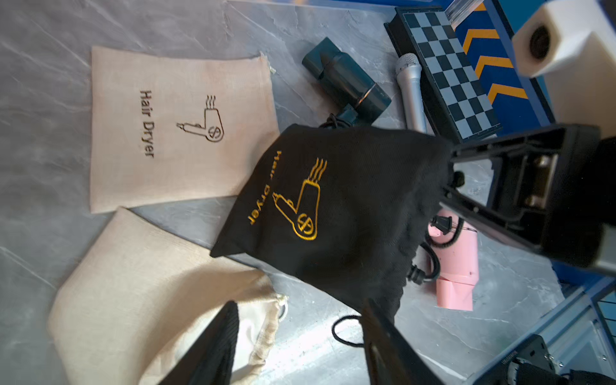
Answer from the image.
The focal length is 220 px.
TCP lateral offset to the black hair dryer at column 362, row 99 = Right: 10.0 cm.
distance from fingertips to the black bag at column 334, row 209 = 9.6 cm.
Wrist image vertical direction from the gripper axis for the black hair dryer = Up.
